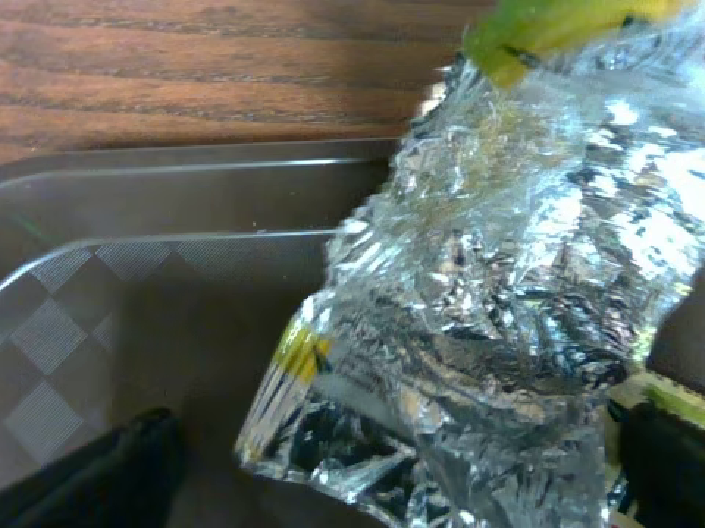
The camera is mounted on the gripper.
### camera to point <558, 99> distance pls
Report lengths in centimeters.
7.9

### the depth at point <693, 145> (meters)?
0.073

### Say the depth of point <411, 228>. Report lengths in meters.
0.084

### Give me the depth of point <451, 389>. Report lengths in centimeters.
8.3

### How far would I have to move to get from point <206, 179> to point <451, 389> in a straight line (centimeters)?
7.2

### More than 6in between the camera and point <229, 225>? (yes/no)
No.

